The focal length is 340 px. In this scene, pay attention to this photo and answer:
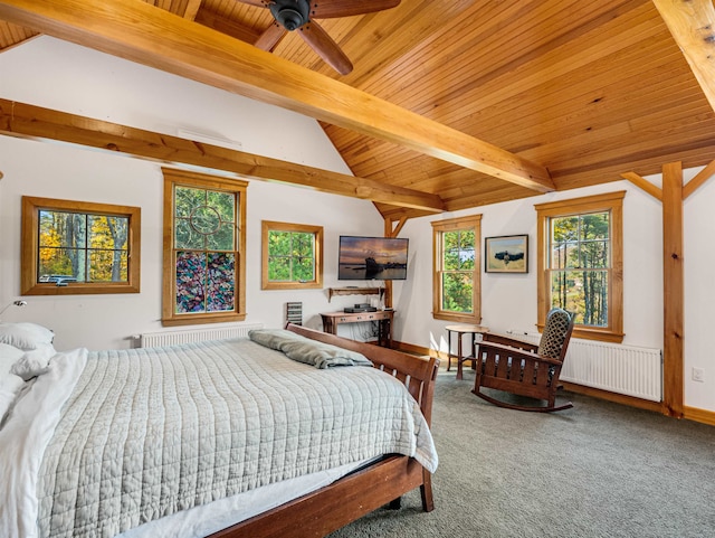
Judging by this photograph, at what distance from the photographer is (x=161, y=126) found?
4230 millimetres

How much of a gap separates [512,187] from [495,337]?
2008 millimetres

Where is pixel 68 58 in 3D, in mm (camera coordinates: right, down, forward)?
(-3207, -2332, 3777)

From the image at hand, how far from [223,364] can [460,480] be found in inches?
66.1

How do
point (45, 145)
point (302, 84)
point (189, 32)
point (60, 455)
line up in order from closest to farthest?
point (60, 455)
point (189, 32)
point (302, 84)
point (45, 145)

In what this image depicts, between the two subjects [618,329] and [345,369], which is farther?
[618,329]

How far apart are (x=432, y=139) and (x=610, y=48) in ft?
5.21

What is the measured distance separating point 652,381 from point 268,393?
3812 mm

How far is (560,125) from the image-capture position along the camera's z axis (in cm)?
357

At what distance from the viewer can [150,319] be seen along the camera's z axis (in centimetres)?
413

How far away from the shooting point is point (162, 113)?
425 centimetres

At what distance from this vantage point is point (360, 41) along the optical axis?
3.57 meters

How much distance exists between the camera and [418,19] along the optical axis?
3.04 meters

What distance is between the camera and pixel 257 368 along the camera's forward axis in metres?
2.01

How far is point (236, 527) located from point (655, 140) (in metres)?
4.46

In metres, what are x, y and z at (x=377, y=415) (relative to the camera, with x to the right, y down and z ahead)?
(0.10, 0.74, 1.72)

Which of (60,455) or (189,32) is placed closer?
(60,455)

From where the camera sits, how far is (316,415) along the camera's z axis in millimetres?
1537

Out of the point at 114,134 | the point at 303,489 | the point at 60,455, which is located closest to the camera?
the point at 60,455

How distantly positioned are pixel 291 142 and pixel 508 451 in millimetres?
4803

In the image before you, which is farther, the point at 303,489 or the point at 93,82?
the point at 93,82

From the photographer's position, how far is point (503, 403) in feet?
11.3

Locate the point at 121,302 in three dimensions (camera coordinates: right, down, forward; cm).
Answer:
(-276, 39, 397)
